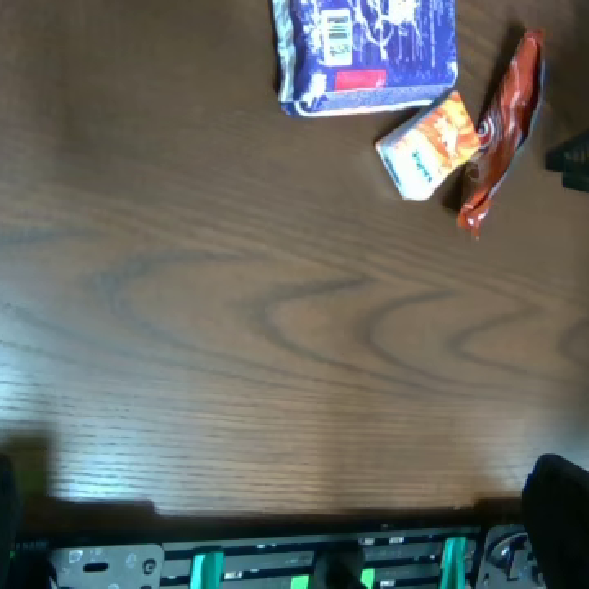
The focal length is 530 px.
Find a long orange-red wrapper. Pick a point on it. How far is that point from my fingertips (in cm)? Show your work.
Where the fingertips would meet: at (262, 483), depth ≈ 9.5 cm
Long orange-red wrapper: at (506, 123), depth ≈ 44.1 cm
Forward = object depth - fingertip depth = 44.1 - 9.5 = 34.6 cm
Right of the fingertips ≈ 20.0 cm
Down from the fingertips ≈ -17.8 cm
Straight-line distance = √(forward² + right² + down²) = √(34.6² + 20.0² + (-17.8)²) = 43.7 cm
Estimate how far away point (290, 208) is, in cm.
39.9
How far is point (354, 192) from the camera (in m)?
0.420
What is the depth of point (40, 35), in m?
0.317
